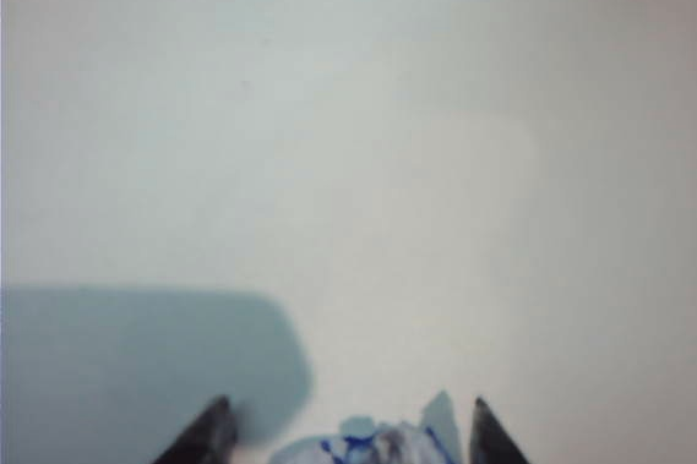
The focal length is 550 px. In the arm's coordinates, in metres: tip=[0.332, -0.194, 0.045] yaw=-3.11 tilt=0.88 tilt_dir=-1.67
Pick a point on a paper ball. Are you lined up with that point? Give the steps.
Paper ball: at (368, 462)
Going straight down, the gripper lands at: (342, 420)
Gap right in the image: about 0.006 m
Gap up in the image: about -0.007 m
Image right, in the arm's axes = (cos(yaw), sin(yaw)) = (cos(-3.11), sin(-3.11)) = (-1.000, -0.032)
Image up, in the arm's axes = (-sin(yaw), cos(yaw)) = (0.032, -1.000)
Move = gap right * image right + gap up * image up = 0.006 * (-1.000, -0.032) + (-0.007) * (0.032, -1.000) = (-0.006, 0.007) m
Target = tip + move = (0.332, -0.194) + (-0.006, 0.007) = (0.326, -0.187) m
Length of the move = sqrt((-0.006)^2 + 0.007^2) = 0.009 m
Lined up (within 0.02 m)? 0.009 < 0.02, so yes
